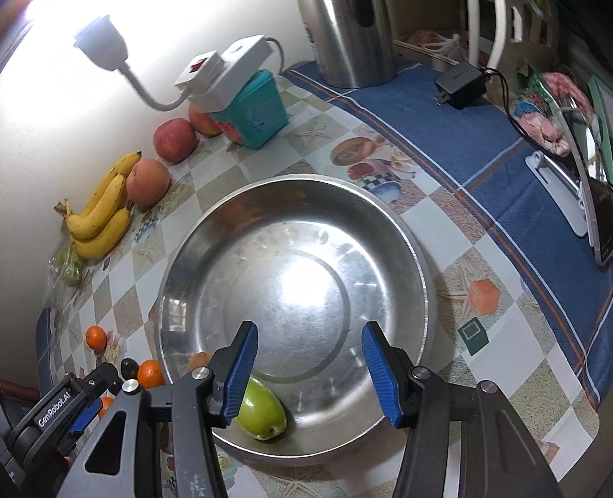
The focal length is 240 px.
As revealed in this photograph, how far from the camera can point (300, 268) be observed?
20.9 cm

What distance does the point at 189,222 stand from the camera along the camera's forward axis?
0.900 feet

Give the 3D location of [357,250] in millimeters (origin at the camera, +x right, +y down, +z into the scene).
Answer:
(42, 1, 199)

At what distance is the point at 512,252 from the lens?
157mm

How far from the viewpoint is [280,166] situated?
27.0 centimetres

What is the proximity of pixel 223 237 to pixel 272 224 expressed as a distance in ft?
0.17

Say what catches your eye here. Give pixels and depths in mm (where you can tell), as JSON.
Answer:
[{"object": "white plug adapter", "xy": [224, 77], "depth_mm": 193}, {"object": "black charger", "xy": [460, 85], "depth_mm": 211}, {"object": "propped phone", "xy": [599, 214]}, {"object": "steel kettle", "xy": [349, 36]}, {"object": "steel bowl", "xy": [309, 286], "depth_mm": 201}]

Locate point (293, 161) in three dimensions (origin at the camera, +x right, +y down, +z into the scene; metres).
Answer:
(-0.014, -0.100, 0.266)

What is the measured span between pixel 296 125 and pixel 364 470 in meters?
0.38

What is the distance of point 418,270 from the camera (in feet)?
0.49

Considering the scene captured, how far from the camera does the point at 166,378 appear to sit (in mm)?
166

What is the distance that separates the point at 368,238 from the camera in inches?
7.56

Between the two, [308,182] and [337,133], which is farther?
[337,133]

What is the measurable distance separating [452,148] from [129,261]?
44.1 centimetres

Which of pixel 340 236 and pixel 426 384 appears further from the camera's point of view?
pixel 340 236

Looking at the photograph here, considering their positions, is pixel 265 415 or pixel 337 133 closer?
pixel 265 415

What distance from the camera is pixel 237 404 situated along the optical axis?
0.229 ft

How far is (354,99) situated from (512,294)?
0.30 m
